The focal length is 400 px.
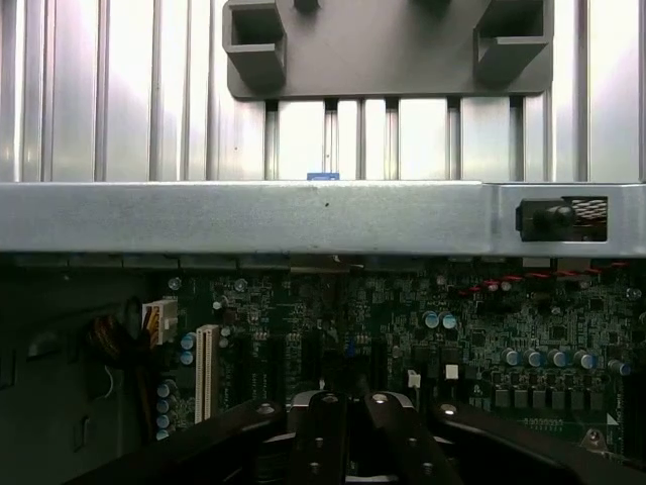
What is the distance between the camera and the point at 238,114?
266 mm

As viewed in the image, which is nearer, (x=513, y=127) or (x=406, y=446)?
(x=406, y=446)

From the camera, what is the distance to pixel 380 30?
25.7cm

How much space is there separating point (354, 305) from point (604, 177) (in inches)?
6.96

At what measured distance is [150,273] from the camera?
0.804 ft

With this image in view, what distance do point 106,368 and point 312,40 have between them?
0.229 meters

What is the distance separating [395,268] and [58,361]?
150 millimetres

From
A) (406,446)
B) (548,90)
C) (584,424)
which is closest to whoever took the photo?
(406,446)

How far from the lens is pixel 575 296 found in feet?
0.749

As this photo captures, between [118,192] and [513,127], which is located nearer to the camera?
[118,192]

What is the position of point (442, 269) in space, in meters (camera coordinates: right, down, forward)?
(0.071, 0.013, 0.232)

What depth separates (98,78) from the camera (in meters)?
0.269

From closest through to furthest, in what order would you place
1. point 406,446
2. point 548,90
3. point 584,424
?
1. point 406,446
2. point 584,424
3. point 548,90

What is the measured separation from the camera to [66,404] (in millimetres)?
176

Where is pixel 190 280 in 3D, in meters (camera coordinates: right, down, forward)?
(-0.081, 0.020, 0.244)

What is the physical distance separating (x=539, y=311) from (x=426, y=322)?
67 mm

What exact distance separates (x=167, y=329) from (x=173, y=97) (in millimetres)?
155

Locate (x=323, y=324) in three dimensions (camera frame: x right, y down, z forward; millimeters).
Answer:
(1, 46, 238)

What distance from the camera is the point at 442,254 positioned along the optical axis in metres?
0.088

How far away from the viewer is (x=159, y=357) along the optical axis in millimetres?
243

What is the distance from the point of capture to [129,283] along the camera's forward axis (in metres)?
0.226

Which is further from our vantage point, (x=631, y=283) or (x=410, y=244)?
(x=631, y=283)

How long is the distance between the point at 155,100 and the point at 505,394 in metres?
0.287
